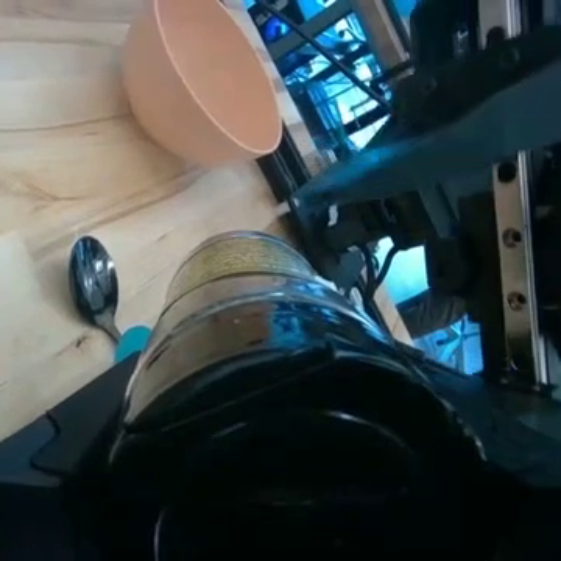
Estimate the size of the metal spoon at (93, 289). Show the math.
Physical size ≈ 5.1 cm
Edge pixels: (90, 237), (95, 324)
Size in the image = √((95 - 90)² + (324 - 237)²) = 87 px
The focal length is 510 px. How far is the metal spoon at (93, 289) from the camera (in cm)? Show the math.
Depth = focal length · physical size / size in the image = 510 · 5.1 / 87 = 29.9 cm
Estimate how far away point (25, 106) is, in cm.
31.7
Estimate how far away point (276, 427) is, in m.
0.06
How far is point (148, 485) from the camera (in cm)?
6.4
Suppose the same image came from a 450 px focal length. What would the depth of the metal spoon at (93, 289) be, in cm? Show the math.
Depth = focal length · physical size / size in the image = 450 · 5.1 / 87 = 26.4 cm
